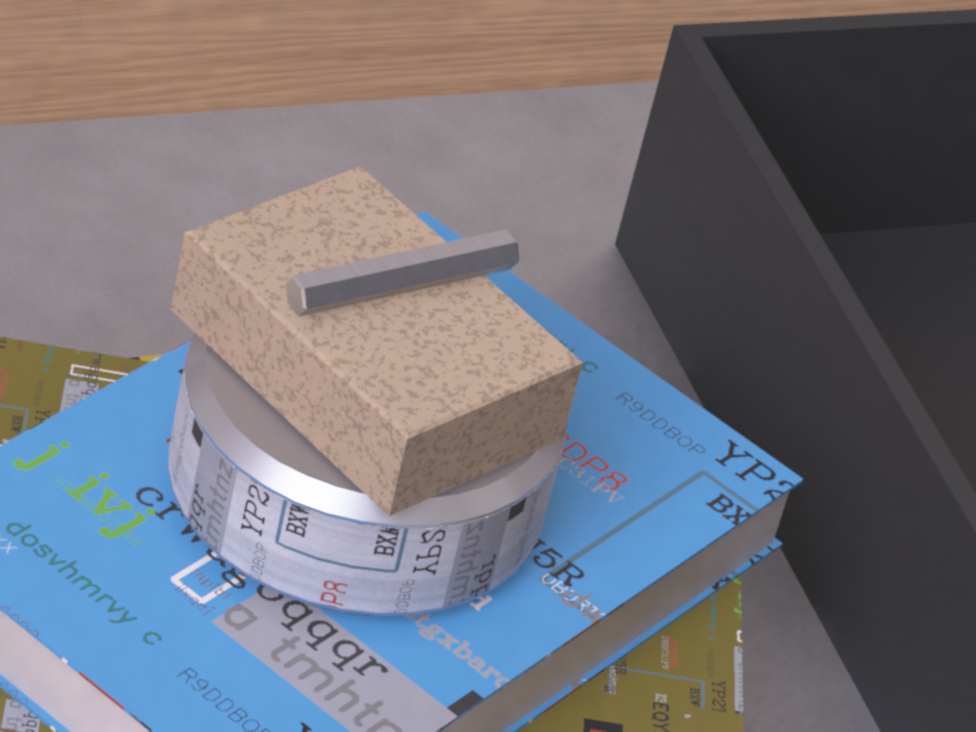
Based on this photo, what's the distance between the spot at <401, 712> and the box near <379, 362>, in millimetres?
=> Looks like 74 mm.
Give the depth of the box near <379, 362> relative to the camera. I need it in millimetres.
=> Roughly 838 mm from the viewpoint.
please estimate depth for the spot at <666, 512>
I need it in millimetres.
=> It's about 908 mm away.
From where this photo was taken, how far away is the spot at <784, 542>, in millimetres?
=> About 1011 mm from the camera.
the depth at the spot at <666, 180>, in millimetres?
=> It's 1061 mm away.
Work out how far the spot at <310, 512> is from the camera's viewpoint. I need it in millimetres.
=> It's roughly 842 mm from the lens.
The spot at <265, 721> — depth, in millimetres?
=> Depth: 834 mm.
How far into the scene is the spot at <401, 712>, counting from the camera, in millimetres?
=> The depth is 844 mm.
